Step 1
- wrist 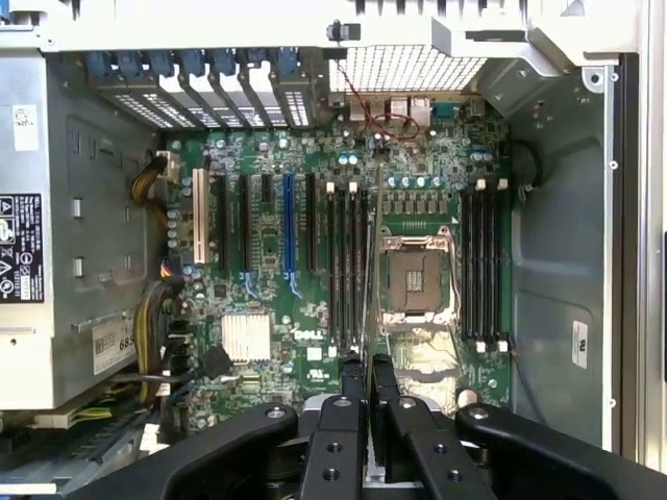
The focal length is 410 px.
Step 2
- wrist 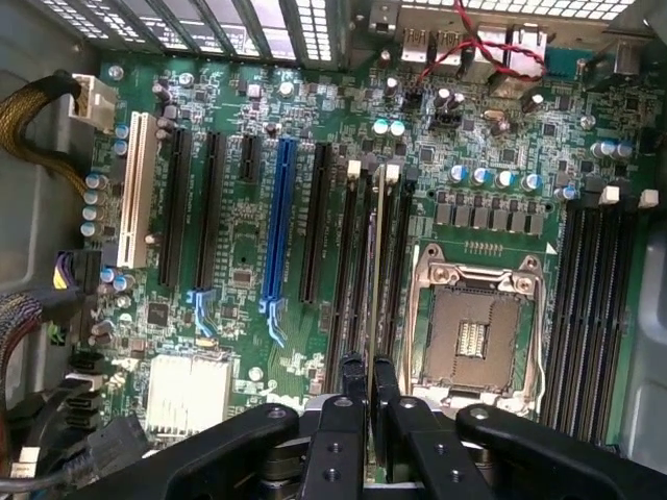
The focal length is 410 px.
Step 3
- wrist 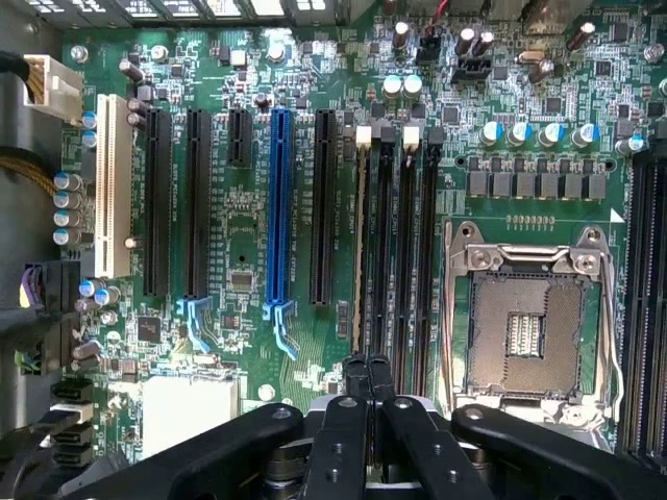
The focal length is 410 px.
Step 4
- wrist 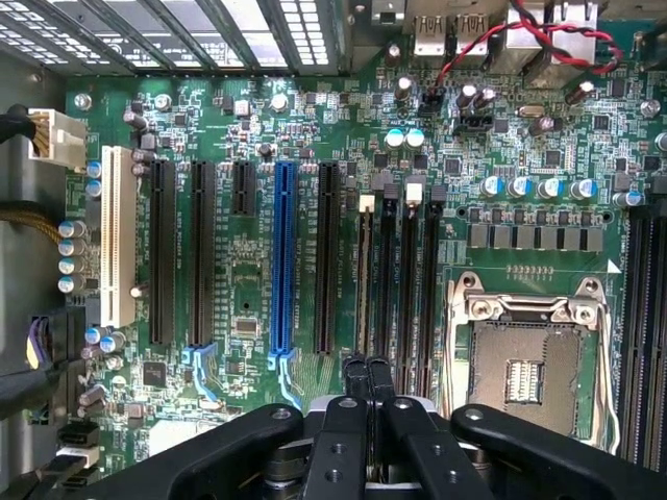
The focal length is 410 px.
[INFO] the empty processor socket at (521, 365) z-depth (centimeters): 19.2
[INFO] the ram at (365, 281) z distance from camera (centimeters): 19.6
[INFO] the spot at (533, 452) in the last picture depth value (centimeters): 8.7
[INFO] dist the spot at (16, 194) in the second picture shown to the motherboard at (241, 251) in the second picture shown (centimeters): 11.2
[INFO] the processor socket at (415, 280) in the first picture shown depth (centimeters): 38.3
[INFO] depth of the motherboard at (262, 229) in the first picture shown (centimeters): 38.5
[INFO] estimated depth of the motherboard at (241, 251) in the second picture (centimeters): 23.7
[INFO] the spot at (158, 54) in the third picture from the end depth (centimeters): 23.5
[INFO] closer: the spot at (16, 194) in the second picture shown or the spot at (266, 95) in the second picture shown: spot at (16, 194) in the second picture shown
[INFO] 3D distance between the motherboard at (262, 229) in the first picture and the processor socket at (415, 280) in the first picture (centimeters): 15.1
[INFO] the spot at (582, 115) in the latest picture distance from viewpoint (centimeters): 18.7
